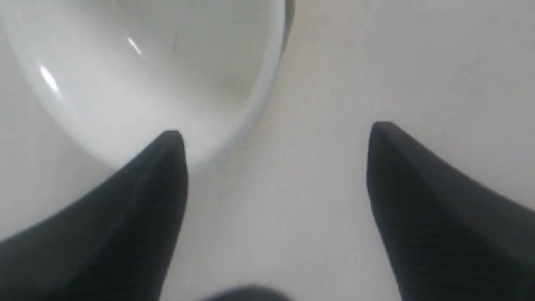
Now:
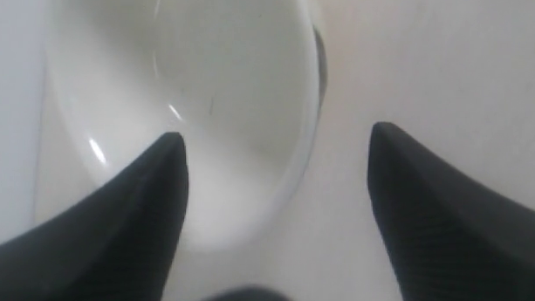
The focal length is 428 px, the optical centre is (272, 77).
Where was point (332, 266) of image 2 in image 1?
[294, 203]
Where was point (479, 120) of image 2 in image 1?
[443, 55]
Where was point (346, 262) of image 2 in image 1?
[308, 198]
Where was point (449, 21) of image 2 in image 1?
out of view
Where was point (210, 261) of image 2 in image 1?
hidden
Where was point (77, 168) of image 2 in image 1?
[35, 113]
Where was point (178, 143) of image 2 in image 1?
on the gripper
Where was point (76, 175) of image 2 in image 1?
[34, 121]
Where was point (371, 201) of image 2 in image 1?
on the gripper
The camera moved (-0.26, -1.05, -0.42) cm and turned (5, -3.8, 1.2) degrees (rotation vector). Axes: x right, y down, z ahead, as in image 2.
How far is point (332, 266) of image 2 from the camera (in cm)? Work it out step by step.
Match in image 1: (294, 203)
Lens distortion: small
With the camera's turn undone = (294, 203) rotated by (-5, 3.8, -1.2) degrees = (327, 245)
Parallax in y = 245 - 266 = -21 px
Pixels from centre = 245 - 77 = 168 px
Depth = (focal length * move down - pixels from centre * move ahead) / parallax = (428 * (-1.05) - 168 * (-0.42)) / (-21) = (-449.4 - (-70.56)) / (-21) = -378.84 / (-21) = 18.0 cm
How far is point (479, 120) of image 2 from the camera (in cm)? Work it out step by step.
Match in image 1: (443, 55)
Lens distortion: small
With the camera's turn undone = (443, 55) rotated by (-5, 3.8, -1.2) degrees = (477, 88)
Parallax in y = 88 - 120 = -32 px
Pixels from centre = 88 - 77 = 11 px
Depth = (focal length * move down - pixels from centre * move ahead) / parallax = (428 * (-1.05) - 11 * (-0.42)) / (-32) = (-449.4 - (-4.62)) / (-32) = -444.78 / (-32) = 13.9 cm
